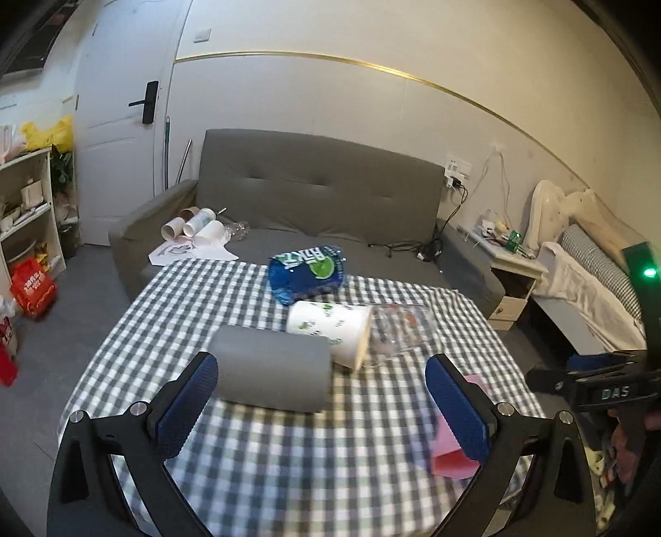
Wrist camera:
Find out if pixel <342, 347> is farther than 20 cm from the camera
Yes

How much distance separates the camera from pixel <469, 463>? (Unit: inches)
5.9 in

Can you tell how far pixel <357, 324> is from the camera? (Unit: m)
0.242 m

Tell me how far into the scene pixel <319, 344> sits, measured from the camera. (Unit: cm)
20.6 cm

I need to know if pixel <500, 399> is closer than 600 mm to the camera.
Yes

